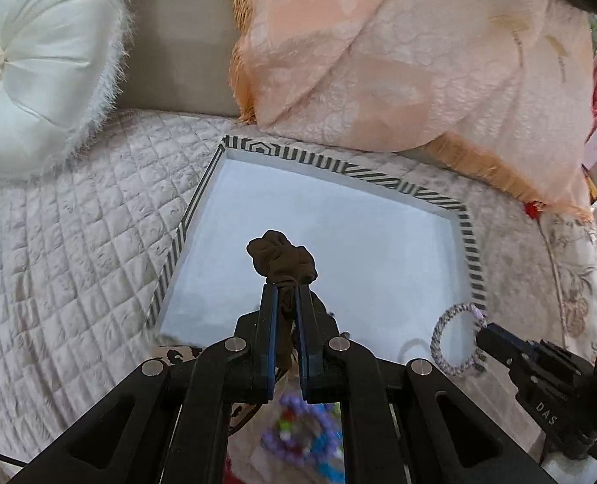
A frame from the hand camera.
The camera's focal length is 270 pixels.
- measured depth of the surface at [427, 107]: 296 millimetres
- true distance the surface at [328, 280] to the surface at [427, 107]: 262 millimetres
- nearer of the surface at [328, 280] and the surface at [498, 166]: the surface at [328, 280]
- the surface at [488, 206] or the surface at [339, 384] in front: the surface at [339, 384]
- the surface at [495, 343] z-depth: 155 millimetres
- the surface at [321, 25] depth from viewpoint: 229 millimetres
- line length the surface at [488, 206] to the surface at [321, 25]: 398 millimetres
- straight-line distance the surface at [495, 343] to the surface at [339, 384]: 171 millimetres
